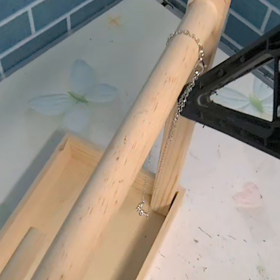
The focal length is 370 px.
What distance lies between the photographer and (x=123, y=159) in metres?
0.171

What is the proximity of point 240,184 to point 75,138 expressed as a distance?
0.207m

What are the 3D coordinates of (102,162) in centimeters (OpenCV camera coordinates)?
(-1.7, 1.1, 17.1)

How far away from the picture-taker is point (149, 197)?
433 millimetres

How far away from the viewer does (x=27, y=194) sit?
391 mm

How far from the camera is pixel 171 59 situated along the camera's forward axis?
0.676 ft

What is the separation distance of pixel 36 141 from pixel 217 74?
30.9cm

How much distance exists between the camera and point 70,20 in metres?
0.586

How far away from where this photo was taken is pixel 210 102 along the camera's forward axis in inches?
9.00

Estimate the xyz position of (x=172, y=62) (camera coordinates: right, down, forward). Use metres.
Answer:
(0.017, -0.035, 0.205)

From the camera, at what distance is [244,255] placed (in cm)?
40.5

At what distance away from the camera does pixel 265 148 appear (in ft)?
0.660

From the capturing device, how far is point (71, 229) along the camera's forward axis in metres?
0.150

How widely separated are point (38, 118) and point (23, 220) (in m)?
0.138

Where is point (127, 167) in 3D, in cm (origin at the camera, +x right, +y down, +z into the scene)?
(-0.6, 1.3, 17.0)
